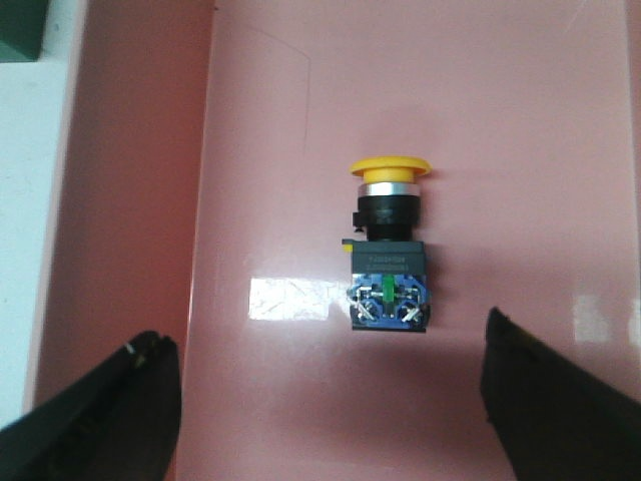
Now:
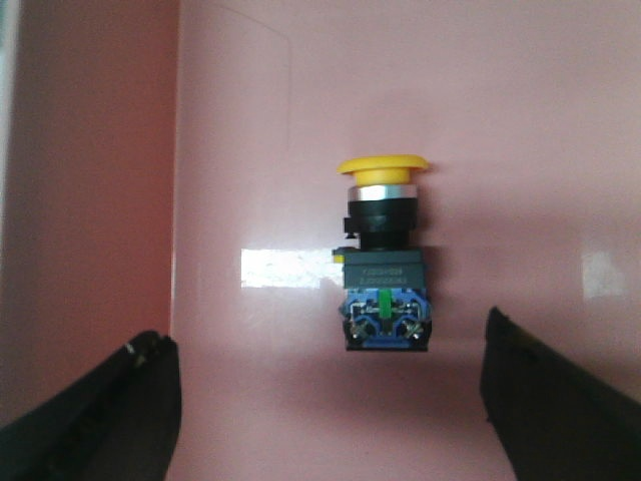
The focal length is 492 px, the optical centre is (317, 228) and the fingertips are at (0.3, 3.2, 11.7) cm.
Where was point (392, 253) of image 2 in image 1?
[396, 243]
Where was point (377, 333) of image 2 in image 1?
[380, 315]
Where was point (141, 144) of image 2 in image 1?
[173, 150]
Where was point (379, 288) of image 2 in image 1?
[383, 274]
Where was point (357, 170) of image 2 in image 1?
[366, 169]
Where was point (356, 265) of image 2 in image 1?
[363, 252]
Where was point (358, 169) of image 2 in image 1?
[367, 168]
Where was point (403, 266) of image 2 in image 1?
[405, 255]
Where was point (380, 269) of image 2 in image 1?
[384, 257]
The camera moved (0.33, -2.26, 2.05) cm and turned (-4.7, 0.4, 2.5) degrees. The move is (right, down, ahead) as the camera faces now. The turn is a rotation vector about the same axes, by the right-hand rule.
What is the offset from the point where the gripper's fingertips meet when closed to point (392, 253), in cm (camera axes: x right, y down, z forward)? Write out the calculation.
In image 1: (396, 243)
Lens distortion: small
Without the rotation = (396, 243) rotated by (4.7, -0.4, -2.5) degrees = (392, 199)
Disparity in y = 199 - 253 = -54 px
Pixels from centre = 199 - 228 = -29 px
Depth = (focal length · move down - pixels from centre · move ahead) / disparity = (492 · (-2.26) - (-29) · 2.05) / (-54) = (-1111.92 - (-59.45)) / (-54) = -1052.47 / (-54) = 19.5 cm
Right of the camera = (x - centre x) · depth / focal length = (392 - 317) · 19.5 / 492 = 3.0 cm
Down from the camera = (y - centre y) · depth / focal length = (253 - 228) · 19.5 / 492 = 1.0 cm
From the fingertips = (right, down, depth) - fingertips = (3.0, 1.0, 19.5) - (0.3, 3.2, 11.7) = (2.7, -2.2, 7.8) cm
Between the fingers? no
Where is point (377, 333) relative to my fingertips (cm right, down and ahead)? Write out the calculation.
In image 1: (380, 315)
Lens distortion: small
Without the rotation = (380, 315) rotated by (4.7, -0.4, -2.5) degrees = (379, 271)
Disparity in y = 271 - 333 = -62 px
Pixels from centre = 271 - 228 = 43 px
Depth = (focal length · move down - pixels from centre · move ahead) / disparity = (492 · (-2.26) - 43 · 2.05) / (-62) = (-1111.92 - 88.15) / (-62) = -1200.07 / (-62) = 19.4 cm
Right of the camera = (x - centre x) · depth / focal length = (377 - 317) · 19.4 / 492 = 2.4 cm
Down from the camera = (y - centre y) · depth / focal length = (333 - 228) · 19.4 / 492 = 4.1 cm
From the fingertips = (right, down, depth) - fingertips = (2.4, 4.1, 19.4) - (0.3, 3.2, 11.7) = (2.1, 0.9, 7.7) cm
Between the fingers? no
